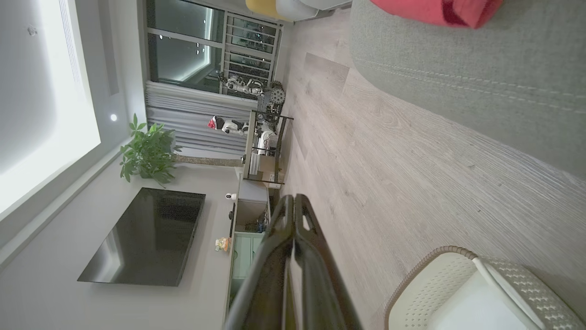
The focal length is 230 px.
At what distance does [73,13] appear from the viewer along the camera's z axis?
7.869 ft

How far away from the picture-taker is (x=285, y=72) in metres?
3.293

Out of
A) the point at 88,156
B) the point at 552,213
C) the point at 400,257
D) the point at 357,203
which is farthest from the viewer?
the point at 88,156

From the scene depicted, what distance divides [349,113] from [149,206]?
228.7 centimetres

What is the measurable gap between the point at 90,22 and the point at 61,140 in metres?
1.518

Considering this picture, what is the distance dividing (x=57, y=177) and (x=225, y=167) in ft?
6.060

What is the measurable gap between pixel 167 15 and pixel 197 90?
108.5cm

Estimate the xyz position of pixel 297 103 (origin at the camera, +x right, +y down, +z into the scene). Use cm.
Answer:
(5.0, -61.4, 228.7)

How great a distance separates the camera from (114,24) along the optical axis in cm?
302.6

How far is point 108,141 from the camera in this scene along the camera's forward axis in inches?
131.00

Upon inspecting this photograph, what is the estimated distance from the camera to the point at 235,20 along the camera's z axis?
10.769 ft

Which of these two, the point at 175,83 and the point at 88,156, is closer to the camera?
the point at 88,156

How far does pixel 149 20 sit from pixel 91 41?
82.8cm

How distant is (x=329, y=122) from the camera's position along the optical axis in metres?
1.395

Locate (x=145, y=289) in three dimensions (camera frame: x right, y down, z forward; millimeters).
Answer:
(-1135, 965, 1739)

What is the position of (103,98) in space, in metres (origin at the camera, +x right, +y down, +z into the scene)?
(-2.684, -0.946, 3.178)

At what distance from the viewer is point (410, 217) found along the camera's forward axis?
0.662 meters

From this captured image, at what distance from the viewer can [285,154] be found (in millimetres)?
2615

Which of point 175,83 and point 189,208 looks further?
point 175,83

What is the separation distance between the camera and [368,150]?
3.045ft

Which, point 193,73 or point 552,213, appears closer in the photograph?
point 552,213

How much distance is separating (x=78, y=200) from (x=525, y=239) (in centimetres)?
348.4

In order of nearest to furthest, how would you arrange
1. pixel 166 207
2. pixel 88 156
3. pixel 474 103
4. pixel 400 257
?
pixel 474 103 < pixel 400 257 < pixel 166 207 < pixel 88 156
